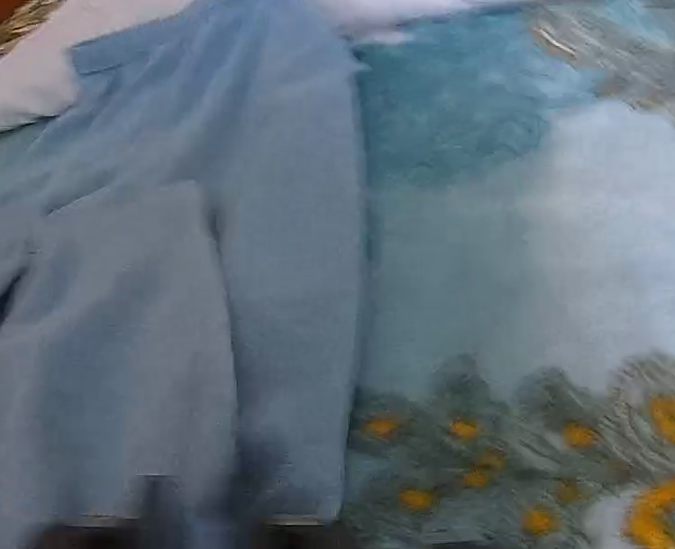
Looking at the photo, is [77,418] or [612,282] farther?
[612,282]

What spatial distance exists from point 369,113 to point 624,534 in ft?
0.921

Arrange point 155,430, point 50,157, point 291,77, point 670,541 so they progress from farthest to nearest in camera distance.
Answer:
point 50,157 > point 291,77 > point 155,430 > point 670,541

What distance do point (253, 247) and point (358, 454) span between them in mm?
109

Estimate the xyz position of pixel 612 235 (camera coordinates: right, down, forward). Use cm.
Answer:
(10.5, -1.6, 24.0)

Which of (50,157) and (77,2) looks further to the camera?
(77,2)

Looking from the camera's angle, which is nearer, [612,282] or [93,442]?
[93,442]

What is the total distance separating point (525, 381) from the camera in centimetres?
20.2

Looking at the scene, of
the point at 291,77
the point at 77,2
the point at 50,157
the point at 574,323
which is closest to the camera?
the point at 574,323

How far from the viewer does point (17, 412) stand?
0.661ft

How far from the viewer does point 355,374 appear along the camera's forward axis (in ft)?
0.734

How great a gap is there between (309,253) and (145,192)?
10.9 cm

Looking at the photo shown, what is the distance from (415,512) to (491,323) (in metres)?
0.074

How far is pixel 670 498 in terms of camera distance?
0.516ft

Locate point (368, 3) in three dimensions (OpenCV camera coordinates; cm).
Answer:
(2.8, -19.0, 44.9)

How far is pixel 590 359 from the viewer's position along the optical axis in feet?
0.658

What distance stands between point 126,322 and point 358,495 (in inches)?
4.12

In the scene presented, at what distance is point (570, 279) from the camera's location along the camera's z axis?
0.752ft

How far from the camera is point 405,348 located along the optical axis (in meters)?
0.229

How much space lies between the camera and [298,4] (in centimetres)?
41.1

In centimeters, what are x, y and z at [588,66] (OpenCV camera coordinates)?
(14.3, -11.5, 34.4)

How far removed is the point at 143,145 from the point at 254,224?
0.468ft

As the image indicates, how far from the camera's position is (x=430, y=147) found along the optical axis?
1.077 feet
